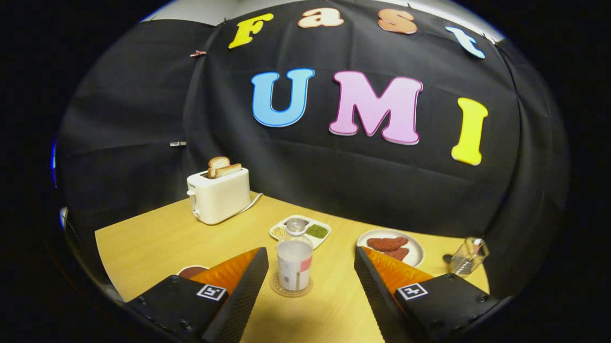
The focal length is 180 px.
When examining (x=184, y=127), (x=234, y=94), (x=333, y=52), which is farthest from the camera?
(x=184, y=127)

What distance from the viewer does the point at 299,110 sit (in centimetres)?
69.7

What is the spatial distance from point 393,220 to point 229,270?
2.306ft

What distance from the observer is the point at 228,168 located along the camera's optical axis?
21.60 inches

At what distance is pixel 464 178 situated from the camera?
0.50 meters

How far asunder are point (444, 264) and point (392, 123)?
1.888ft

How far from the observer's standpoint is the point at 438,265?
0.32 meters

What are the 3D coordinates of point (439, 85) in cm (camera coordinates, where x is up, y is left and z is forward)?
(39.6, -51.7, 46.5)

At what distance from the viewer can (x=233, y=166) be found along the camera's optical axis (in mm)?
572

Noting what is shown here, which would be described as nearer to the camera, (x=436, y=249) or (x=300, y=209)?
(x=436, y=249)

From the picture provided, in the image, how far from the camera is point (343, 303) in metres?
0.24

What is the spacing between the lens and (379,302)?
68mm

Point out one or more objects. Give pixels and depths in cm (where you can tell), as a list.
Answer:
- tabletop (153,240)
- round coaster (291,293): 26.6 cm

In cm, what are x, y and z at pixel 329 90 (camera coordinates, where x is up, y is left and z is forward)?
(36.9, -9.1, 63.4)

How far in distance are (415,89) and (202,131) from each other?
1126 millimetres

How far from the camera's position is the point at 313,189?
2.451 ft

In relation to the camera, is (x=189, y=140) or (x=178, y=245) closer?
(x=178, y=245)

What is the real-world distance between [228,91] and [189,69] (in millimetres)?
488
